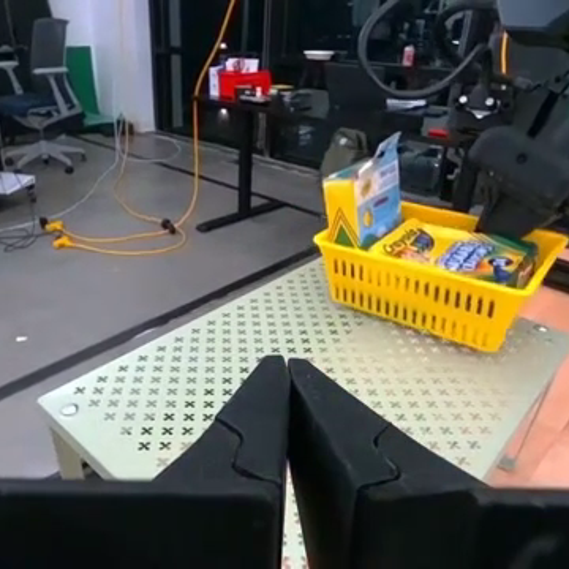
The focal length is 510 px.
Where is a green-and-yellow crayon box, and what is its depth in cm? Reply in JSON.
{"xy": [497, 260], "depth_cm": 32.9}
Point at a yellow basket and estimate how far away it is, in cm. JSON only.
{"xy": [457, 307], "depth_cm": 31.8}
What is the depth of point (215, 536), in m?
0.035
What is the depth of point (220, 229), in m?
2.258
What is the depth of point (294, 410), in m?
0.086
